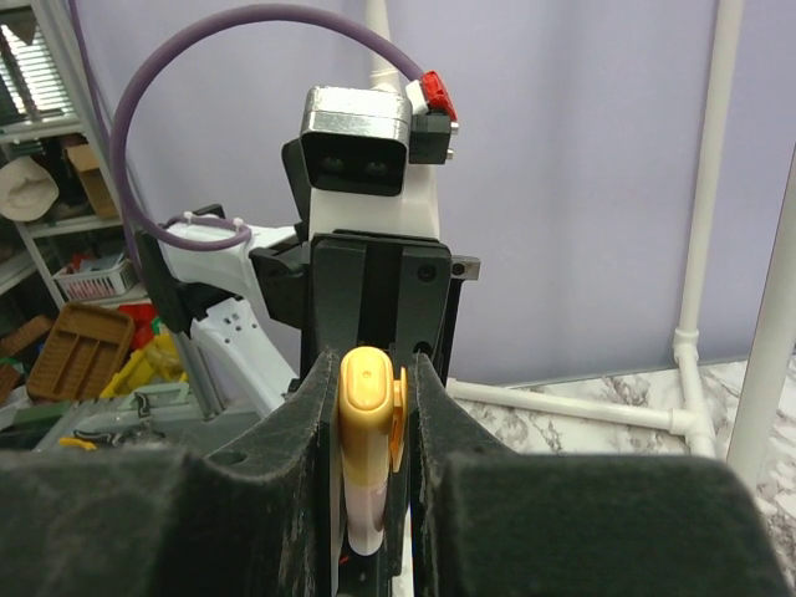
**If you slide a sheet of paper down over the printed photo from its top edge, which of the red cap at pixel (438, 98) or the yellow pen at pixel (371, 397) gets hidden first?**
The red cap

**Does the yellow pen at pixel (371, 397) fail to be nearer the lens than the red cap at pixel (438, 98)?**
No

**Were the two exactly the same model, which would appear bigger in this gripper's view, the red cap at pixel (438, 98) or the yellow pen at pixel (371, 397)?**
The yellow pen

